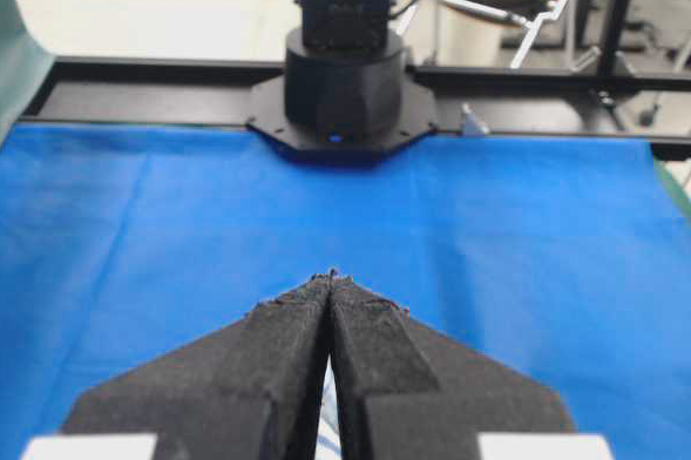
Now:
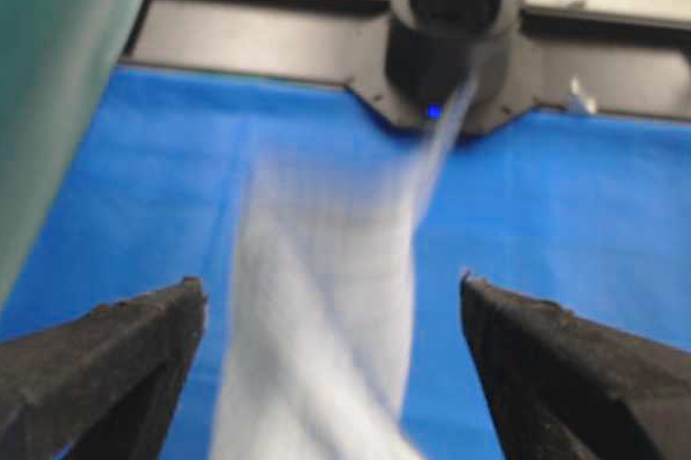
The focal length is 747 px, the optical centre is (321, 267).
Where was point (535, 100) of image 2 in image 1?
[431, 125]
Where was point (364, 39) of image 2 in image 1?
[263, 92]
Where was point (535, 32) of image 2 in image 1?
[427, 83]
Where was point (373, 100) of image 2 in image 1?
[275, 132]
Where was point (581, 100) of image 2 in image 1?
[474, 121]
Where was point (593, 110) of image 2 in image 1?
[486, 131]
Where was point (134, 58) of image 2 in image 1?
[37, 117]
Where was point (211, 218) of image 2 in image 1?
[111, 233]
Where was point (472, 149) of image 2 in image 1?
[376, 167]
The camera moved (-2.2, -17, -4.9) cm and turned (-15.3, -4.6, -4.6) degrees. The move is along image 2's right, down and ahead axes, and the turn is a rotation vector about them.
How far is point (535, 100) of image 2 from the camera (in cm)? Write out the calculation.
Same point in image 1: (431, 125)
Lens distortion: small
With the camera's turn undone = (431, 125) rotated by (15.3, 4.6, 4.6) degrees = (528, -89)
Disparity in y = -89 - 100 = -189 px
Pixels from centre = -89 - 267 = -356 px
Depth = (focal length * move down - pixels from centre * move ahead) / disparity = (747 * (-17) - (-356) * (-4.9)) / (-189) = (-12699 - 1744.4) / (-189) = -14443.4 / (-189) = 76.4 cm
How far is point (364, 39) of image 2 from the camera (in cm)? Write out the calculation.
Same point in image 1: (263, 92)
Lens distortion: small
With the camera's turn undone = (263, 92) rotated by (15.3, 4.6, 4.6) degrees = (345, -140)
Disparity in y = -140 - 39 = -179 px
Pixels from centre = -140 - 267 = -407 px
Depth = (focal length * move down - pixels from centre * move ahead) / disparity = (747 * (-17) - (-407) * (-4.9)) / (-179) = (-12699 - 1994.3) / (-179) = -14693.3 / (-179) = 82.1 cm
